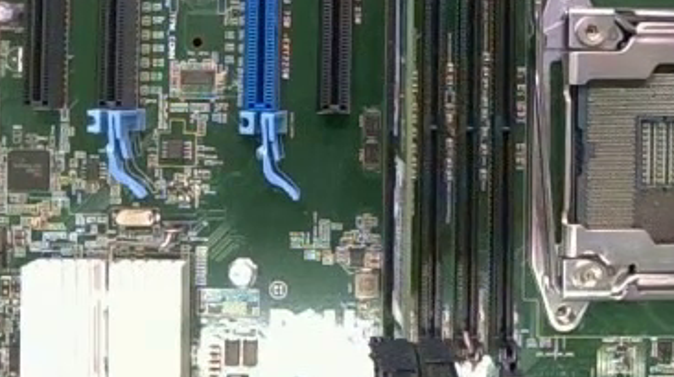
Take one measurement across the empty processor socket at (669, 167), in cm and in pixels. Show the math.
Real size: about 8.4 cm
Edge pixels: (669, 10), (669, 298)
Size in pixels = 298 - 10 = 288 px
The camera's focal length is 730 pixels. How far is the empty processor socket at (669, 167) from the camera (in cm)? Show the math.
Distance from the camera = focal length * real size / size in pixels = 730 * 8.4 / 288 = 21.3 cm
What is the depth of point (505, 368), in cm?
20.5
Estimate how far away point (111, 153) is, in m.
0.19
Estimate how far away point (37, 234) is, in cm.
20.7
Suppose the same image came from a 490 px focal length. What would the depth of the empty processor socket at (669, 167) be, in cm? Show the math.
Distance from the camera = focal length * real size / size in pixels = 490 * 8.4 / 288 = 14.3 cm
